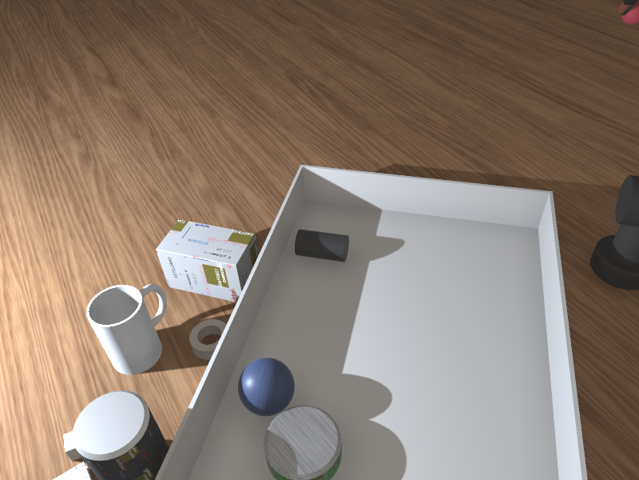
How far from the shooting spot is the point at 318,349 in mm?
700

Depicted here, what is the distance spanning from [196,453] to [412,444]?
0.800ft

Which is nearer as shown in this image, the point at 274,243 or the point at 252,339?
the point at 252,339

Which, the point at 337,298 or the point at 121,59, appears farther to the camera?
the point at 121,59

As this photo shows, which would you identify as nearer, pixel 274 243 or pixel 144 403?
pixel 144 403

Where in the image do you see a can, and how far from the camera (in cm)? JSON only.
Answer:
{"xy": [120, 438], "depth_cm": 50.6}

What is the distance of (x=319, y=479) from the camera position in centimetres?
55.3

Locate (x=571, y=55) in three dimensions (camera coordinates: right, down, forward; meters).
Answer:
(0.627, -0.458, 1.315)

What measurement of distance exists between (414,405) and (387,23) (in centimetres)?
120.6

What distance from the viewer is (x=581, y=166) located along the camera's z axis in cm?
97.7

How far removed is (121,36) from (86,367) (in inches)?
45.59

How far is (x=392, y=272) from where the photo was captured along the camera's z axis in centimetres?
79.6

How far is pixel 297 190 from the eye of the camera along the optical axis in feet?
2.861

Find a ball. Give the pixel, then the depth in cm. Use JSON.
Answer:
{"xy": [632, 15], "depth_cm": 101.0}

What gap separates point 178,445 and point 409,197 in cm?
52.4

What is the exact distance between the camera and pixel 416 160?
1.013 metres

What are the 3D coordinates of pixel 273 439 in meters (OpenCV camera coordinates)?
(-0.050, 0.217, 0.574)

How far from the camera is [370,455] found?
59.2cm

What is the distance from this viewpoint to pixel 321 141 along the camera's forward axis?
1077 millimetres
